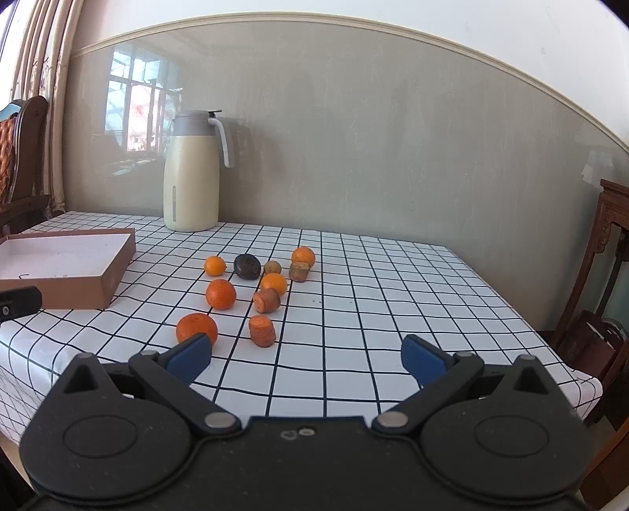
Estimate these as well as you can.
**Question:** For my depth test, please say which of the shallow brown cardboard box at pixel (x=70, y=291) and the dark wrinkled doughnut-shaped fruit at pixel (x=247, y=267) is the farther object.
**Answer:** dark wrinkled doughnut-shaped fruit

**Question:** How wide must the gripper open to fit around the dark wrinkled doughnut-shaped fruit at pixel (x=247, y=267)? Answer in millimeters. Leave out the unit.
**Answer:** 41

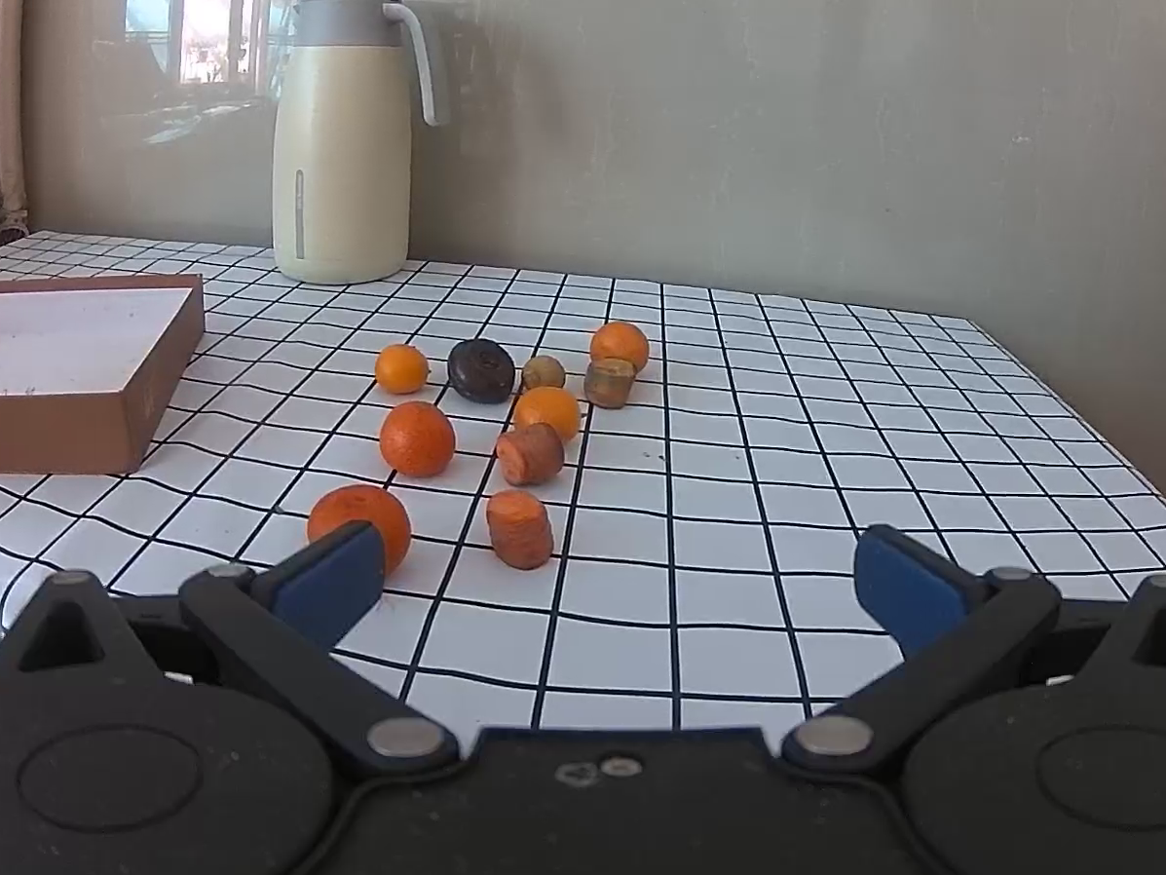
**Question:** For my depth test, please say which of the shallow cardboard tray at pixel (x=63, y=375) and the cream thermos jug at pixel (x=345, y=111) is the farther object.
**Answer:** cream thermos jug

